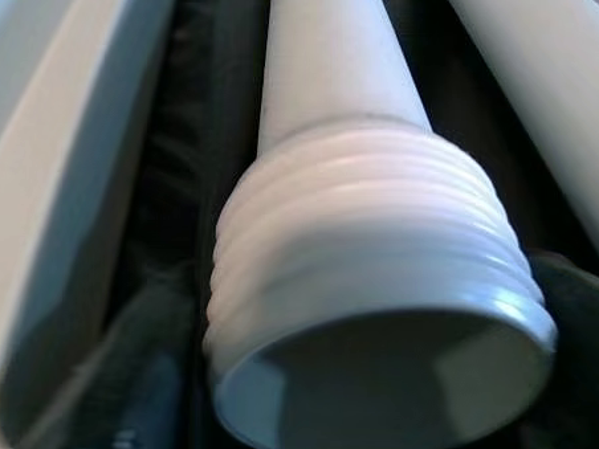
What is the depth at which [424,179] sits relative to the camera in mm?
70

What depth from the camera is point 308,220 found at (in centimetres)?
6.8

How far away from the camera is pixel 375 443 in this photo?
0.276 feet

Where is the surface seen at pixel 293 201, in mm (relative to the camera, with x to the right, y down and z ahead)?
(-1, -3, 71)

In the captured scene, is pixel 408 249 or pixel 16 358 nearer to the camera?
pixel 408 249

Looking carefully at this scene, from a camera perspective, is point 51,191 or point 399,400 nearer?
point 399,400

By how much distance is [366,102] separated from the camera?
91 mm

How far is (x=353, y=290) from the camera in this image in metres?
0.060

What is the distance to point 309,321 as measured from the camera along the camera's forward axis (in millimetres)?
61

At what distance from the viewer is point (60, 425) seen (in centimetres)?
6.2

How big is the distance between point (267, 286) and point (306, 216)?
1.0 centimetres

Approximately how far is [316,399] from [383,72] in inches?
2.43

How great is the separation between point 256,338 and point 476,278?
1.06 inches

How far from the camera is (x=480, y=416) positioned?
7.9 centimetres

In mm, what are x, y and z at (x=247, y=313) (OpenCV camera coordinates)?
(-6, 11, 66)

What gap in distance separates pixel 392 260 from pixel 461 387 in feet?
0.102

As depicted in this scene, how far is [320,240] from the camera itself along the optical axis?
6.5 centimetres

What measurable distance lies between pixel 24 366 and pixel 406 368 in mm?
65

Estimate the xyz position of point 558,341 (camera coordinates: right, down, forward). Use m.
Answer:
(0.034, 0.015, 0.069)

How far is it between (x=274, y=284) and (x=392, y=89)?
0.166 ft
